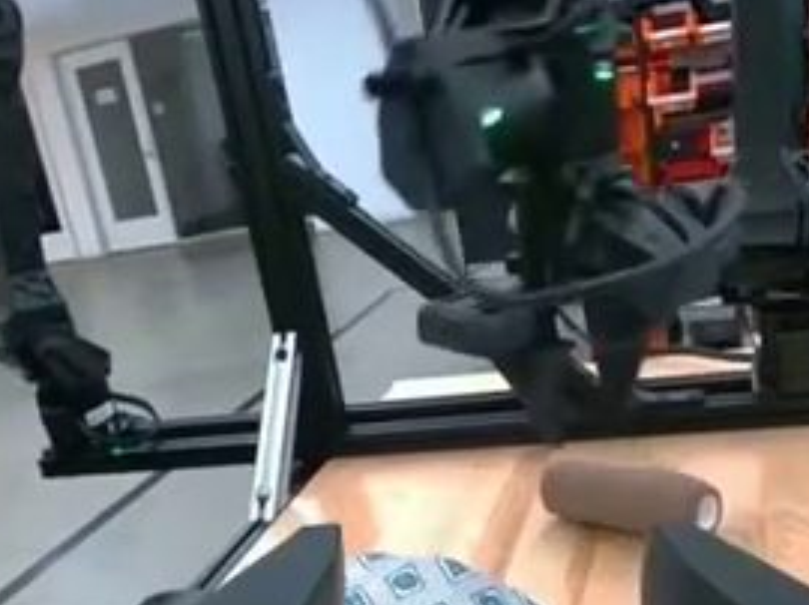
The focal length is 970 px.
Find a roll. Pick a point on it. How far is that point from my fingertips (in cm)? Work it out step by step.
Where the fingertips would meet: pixel (491, 564), depth ~ 10.9 cm
Roll: pixel (603, 495), depth ~ 55.9 cm
Forward = object depth - fingertip depth = 55.9 - 10.9 = 45.0 cm
Right of the fingertips ~ 10.8 cm
Down from the fingertips ~ 3.7 cm
Distance = sqrt(forward**2 + right**2 + down**2) = sqrt(45.0**2 + 10.8**2 + 3.7**2) = 46.4 cm
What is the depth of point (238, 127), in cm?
70.8
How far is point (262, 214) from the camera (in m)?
0.72
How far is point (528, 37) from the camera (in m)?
0.42
